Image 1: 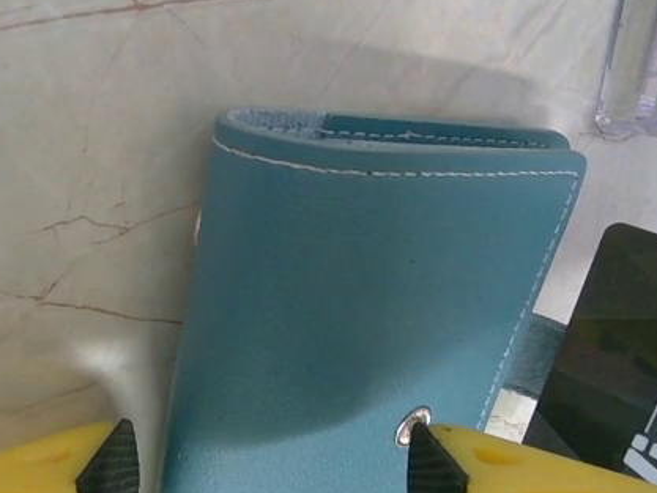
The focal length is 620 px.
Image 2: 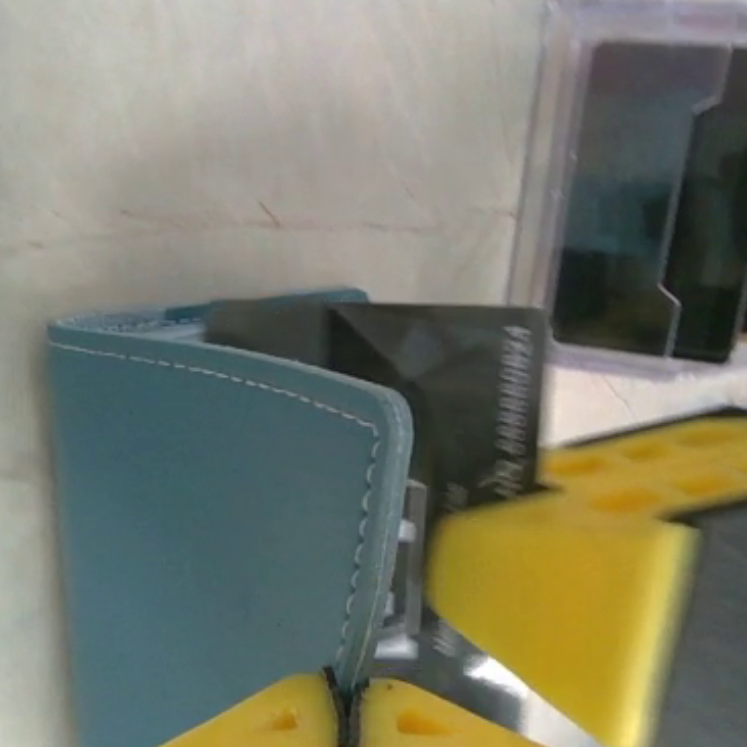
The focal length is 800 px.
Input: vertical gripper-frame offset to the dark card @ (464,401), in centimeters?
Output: up by 2.1
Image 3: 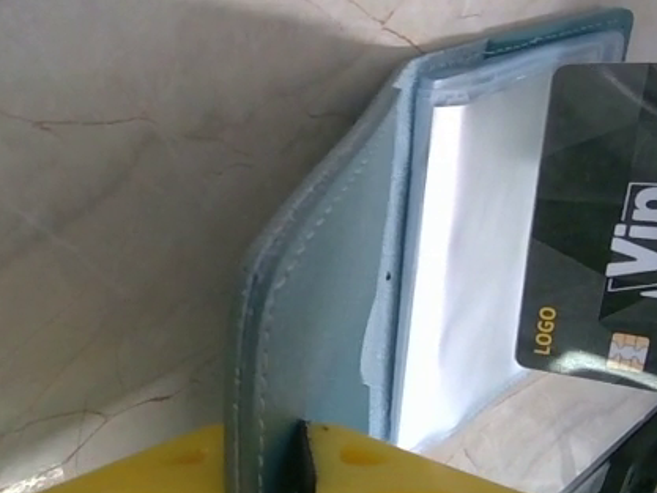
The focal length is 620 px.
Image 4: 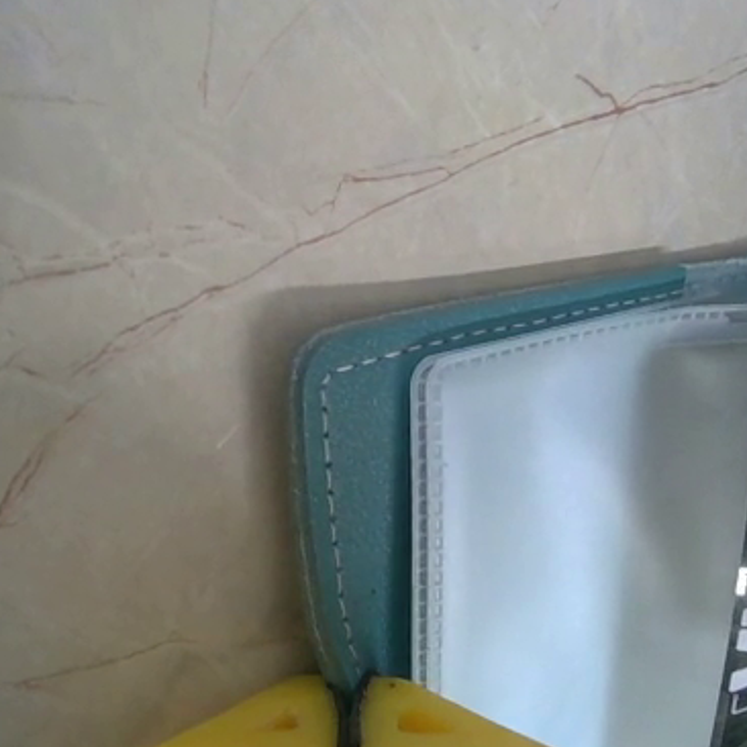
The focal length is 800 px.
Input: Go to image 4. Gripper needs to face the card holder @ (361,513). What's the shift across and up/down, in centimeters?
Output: right by 0.1; up by 2.7
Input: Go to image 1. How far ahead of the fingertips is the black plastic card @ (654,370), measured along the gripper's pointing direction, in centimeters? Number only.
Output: 2.4
